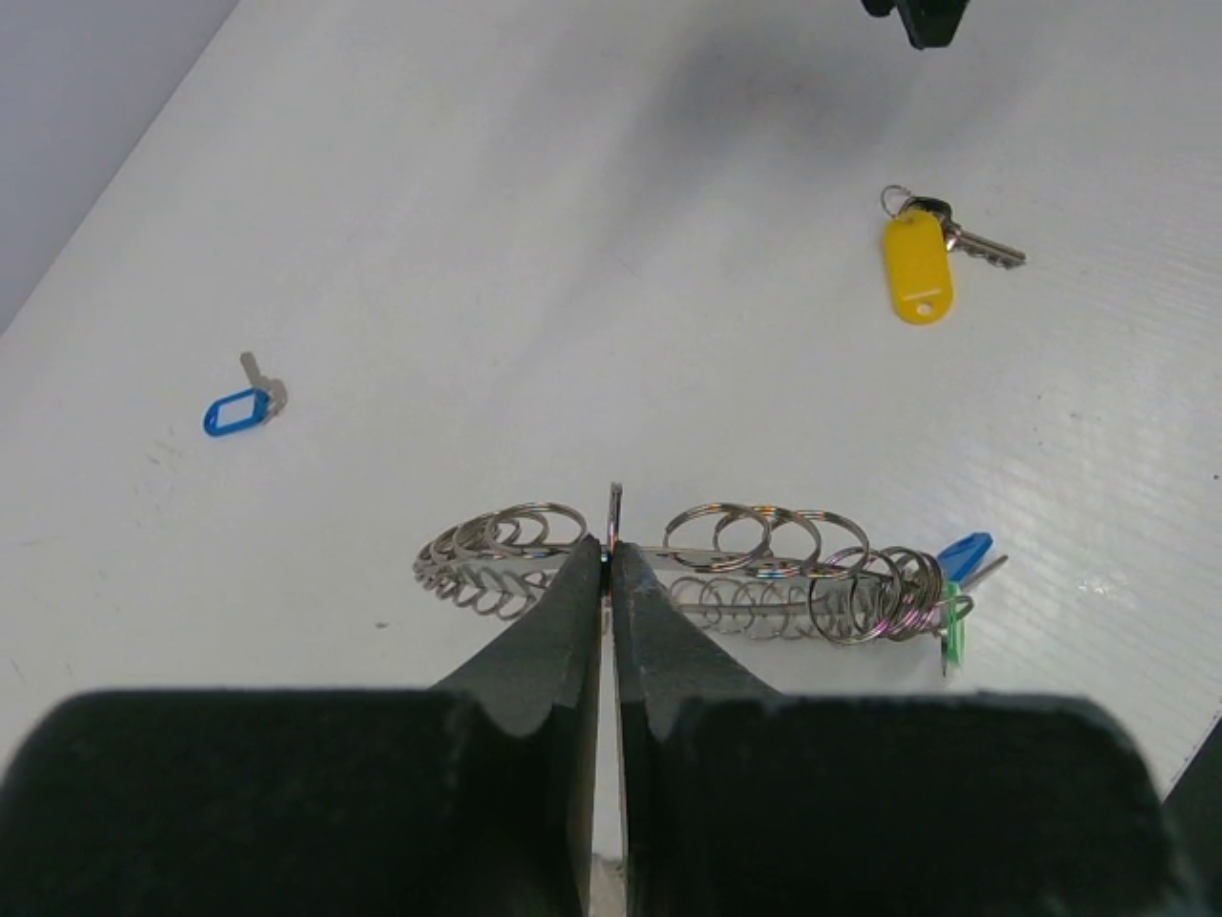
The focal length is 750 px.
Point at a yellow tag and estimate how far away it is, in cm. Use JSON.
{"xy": [919, 258], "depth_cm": 29.4}
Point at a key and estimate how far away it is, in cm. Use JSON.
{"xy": [969, 243], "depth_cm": 29.1}
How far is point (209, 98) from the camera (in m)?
0.530
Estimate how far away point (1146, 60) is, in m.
0.286
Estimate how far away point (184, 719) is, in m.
0.034
